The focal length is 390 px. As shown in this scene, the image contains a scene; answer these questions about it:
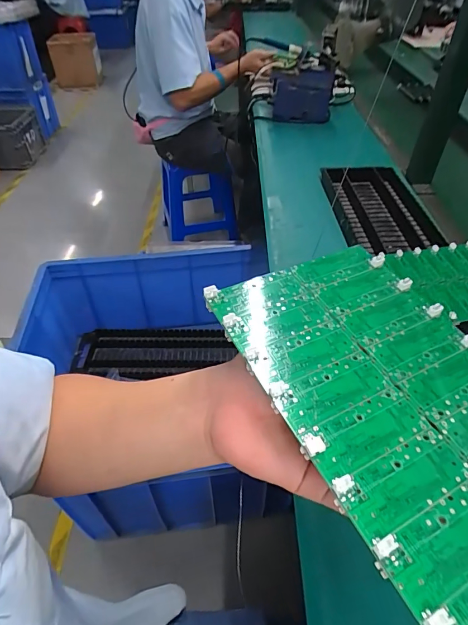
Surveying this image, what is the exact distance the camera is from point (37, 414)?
1.016 feet

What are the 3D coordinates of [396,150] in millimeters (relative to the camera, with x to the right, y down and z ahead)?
(416, -416, 988)

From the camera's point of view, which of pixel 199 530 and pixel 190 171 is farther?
pixel 190 171

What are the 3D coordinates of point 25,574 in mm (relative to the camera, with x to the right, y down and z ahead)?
(-130, 164, 241)

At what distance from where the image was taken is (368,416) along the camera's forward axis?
204 millimetres

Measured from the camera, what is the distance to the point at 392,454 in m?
0.19

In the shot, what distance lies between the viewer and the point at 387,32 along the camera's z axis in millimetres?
1219

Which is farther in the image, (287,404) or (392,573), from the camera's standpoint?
(287,404)

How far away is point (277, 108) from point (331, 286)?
2.820 feet

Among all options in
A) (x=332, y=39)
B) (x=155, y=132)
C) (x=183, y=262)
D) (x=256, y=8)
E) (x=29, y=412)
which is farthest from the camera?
(x=256, y=8)

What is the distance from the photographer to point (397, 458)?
189 millimetres

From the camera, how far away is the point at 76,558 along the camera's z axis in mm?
977

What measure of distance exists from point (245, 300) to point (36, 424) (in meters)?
0.20

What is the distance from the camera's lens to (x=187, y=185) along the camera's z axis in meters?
1.96

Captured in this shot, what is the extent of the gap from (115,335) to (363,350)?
86.6cm

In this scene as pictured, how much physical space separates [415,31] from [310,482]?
1866 millimetres

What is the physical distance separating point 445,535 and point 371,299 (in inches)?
5.62

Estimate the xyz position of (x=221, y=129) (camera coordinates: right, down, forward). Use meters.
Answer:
(-0.048, -0.696, 1.466)

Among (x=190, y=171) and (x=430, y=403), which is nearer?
(x=430, y=403)

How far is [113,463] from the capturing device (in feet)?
0.98

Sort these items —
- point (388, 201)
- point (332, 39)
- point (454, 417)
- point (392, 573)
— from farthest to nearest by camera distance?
point (332, 39) > point (388, 201) > point (454, 417) > point (392, 573)

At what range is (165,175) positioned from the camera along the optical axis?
170.3cm

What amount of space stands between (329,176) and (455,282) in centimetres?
34.7
